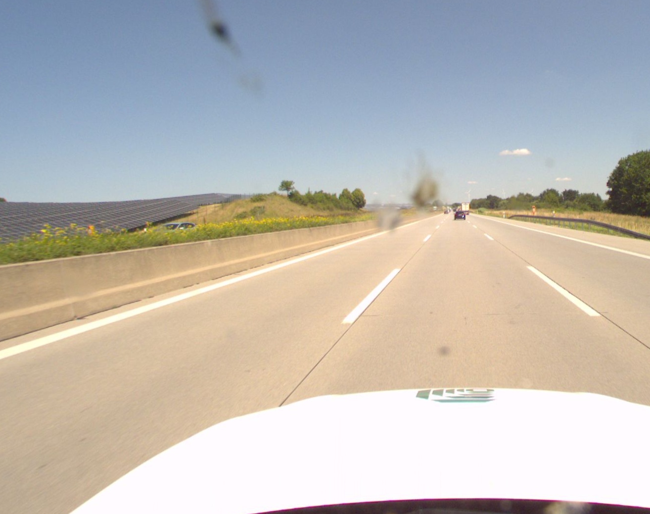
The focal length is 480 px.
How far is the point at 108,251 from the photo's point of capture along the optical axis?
953 centimetres

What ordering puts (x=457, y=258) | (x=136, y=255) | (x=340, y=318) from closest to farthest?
1. (x=340, y=318)
2. (x=136, y=255)
3. (x=457, y=258)

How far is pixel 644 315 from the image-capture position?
5.86m

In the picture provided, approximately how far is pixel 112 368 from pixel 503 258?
36.1ft

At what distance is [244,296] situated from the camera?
31.3 feet

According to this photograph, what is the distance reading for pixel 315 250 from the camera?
19.9 metres

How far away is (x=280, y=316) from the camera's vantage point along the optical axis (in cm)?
745

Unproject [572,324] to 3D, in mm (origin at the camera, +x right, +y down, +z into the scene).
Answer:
(3168, 889, 5720)

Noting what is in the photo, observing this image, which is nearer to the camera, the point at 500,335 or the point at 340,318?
the point at 500,335

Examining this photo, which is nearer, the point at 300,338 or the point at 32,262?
the point at 300,338

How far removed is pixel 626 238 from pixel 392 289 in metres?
16.8

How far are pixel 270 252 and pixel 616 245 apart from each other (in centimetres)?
1290

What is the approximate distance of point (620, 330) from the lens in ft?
17.3

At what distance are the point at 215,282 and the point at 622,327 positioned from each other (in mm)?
8671

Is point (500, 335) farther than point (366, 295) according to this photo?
No

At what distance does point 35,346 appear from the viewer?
6.87 m

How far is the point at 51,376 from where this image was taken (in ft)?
18.1

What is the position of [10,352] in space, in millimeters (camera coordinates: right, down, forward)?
(-3372, 1002, 6653)

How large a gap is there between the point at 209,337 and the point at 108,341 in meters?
1.22

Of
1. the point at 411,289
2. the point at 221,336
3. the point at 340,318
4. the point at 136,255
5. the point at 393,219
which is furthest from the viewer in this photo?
the point at 393,219

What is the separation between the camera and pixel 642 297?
6966mm

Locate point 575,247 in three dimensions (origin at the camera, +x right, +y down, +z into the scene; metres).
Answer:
(9.46, -0.26, 16.64)

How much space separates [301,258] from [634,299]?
441 inches
